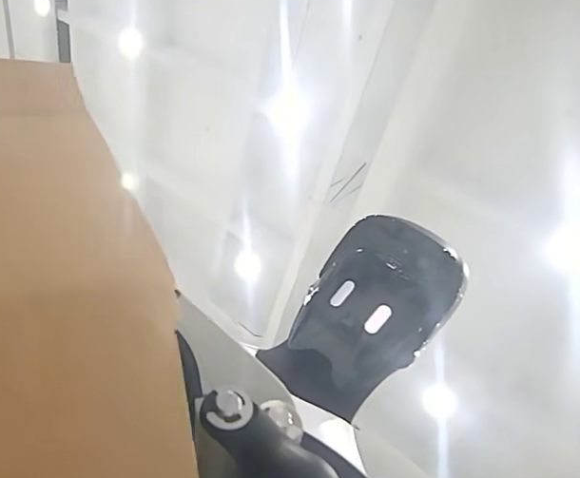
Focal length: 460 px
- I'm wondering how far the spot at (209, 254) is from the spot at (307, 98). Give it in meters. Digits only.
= 2.12
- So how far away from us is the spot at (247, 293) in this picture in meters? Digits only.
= 5.69
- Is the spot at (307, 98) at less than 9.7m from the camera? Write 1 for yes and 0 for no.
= 1
